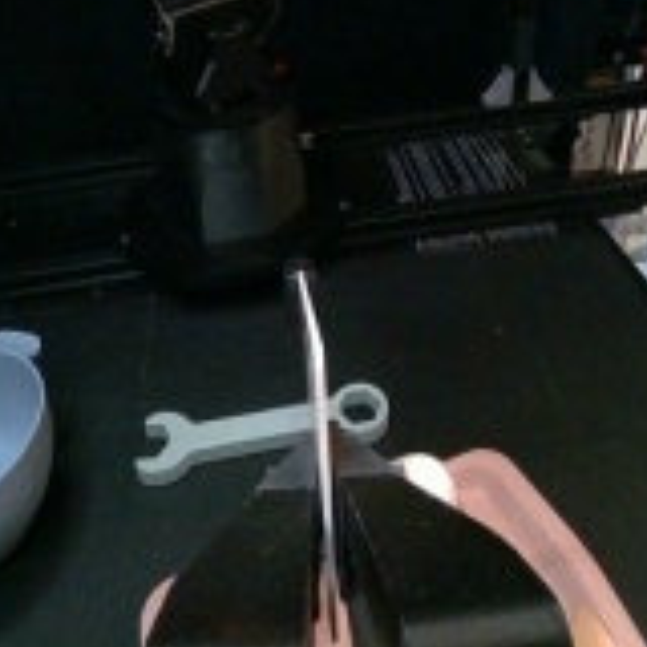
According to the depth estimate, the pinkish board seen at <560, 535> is 0.356 m from the camera.
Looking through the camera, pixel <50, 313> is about 0.549 m away.
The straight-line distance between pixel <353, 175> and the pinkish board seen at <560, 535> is 0.413 m.
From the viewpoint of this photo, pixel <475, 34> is 0.768 m away.
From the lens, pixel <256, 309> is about 0.534 m away.
